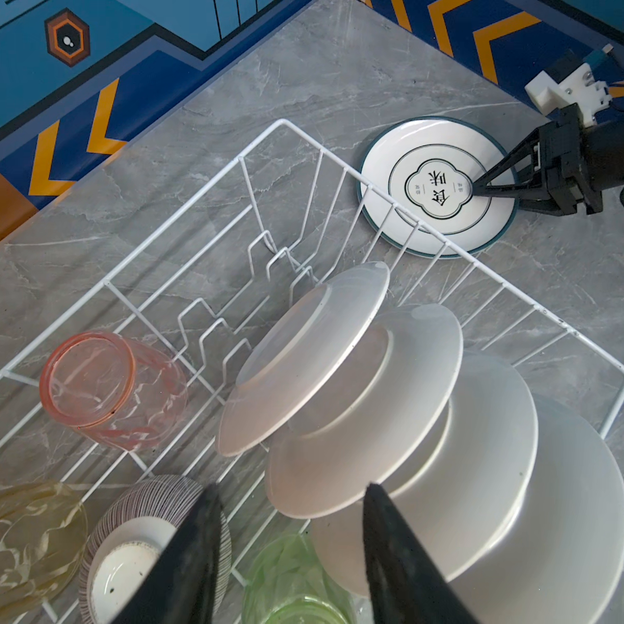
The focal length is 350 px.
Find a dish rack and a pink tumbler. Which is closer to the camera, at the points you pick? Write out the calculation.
Dish rack: at (272, 228), depth ≈ 40.8 cm
Pink tumbler: at (113, 391), depth ≈ 23.3 cm
Depths: 23.3 < 40.8
Closer to the camera: pink tumbler
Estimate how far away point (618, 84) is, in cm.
45.1
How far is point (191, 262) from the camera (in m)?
0.38
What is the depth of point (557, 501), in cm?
18.2
